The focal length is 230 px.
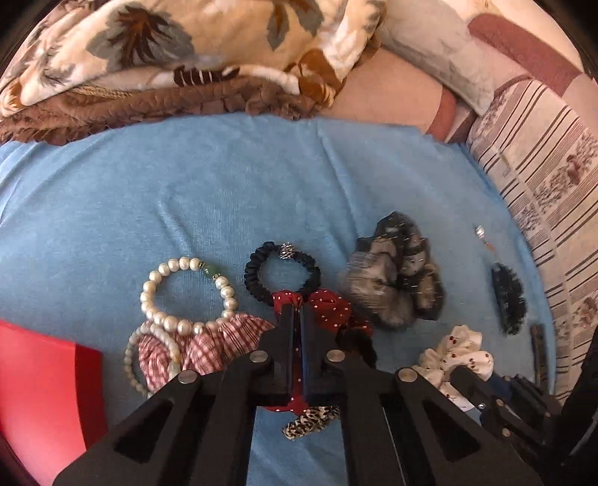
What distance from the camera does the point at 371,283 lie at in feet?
0.52

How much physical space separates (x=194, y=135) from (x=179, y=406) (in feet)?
0.91

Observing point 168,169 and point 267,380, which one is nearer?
point 267,380

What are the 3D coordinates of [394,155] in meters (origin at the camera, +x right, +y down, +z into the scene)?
(0.149, -0.148, 0.311)

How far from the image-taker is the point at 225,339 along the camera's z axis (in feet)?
0.36

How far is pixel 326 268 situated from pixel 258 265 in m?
0.06

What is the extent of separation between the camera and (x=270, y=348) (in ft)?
0.28

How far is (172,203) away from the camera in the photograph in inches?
7.16

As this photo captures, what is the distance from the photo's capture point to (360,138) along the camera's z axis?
12.28 inches

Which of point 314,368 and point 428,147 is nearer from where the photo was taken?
point 314,368

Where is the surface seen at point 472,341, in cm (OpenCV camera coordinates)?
(14.0, 7.2, 13.4)

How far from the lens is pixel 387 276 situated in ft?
0.51

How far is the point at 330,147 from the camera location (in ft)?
0.91

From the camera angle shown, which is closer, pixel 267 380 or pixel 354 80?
pixel 267 380

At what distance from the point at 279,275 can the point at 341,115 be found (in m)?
0.32

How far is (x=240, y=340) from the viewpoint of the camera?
0.369ft

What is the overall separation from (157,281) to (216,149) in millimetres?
158
